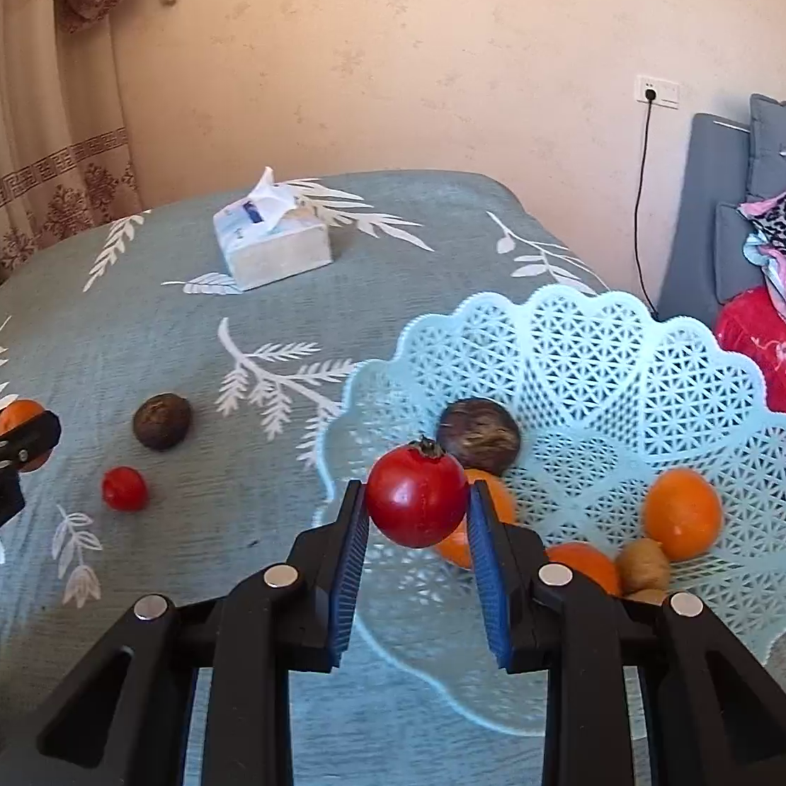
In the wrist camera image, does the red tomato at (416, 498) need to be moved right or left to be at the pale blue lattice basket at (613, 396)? right
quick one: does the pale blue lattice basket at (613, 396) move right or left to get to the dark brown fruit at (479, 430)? left
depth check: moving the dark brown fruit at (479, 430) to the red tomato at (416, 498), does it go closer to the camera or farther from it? closer
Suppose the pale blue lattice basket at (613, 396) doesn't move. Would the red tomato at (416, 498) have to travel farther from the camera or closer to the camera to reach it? farther
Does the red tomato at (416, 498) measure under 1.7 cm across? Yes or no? No
